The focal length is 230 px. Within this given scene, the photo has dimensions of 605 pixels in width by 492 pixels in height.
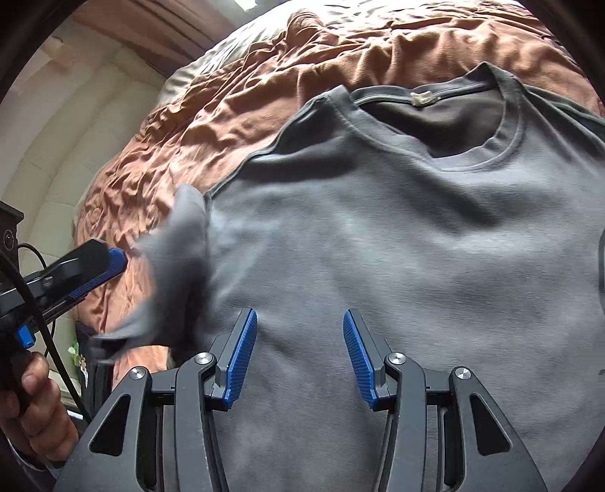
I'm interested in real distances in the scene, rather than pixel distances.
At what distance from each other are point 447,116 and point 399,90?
4.6 cm

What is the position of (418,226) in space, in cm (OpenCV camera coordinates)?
(6.8, -1.7, 12.6)

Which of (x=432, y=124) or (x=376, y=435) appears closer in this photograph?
(x=376, y=435)

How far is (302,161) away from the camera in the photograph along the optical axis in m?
0.179

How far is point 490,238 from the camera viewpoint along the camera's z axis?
9.8 centimetres

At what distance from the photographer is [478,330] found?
88 mm

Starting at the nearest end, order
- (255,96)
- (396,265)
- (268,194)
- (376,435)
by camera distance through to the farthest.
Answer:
(376,435), (396,265), (268,194), (255,96)

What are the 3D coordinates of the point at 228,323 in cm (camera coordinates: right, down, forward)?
(-5.1, 4.8, 16.5)

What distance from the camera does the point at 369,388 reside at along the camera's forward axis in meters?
0.071

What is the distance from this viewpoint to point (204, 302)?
0.603ft

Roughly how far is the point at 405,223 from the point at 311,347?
0.296 feet

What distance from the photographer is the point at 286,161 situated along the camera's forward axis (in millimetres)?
186

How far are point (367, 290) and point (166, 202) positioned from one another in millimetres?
312

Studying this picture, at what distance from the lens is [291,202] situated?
0.179 m

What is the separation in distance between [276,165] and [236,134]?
0.127 meters

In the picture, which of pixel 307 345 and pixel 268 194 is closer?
pixel 307 345

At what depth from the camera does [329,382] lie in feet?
0.395

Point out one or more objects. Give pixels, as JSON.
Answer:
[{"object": "sleeve", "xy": [178, 273]}]
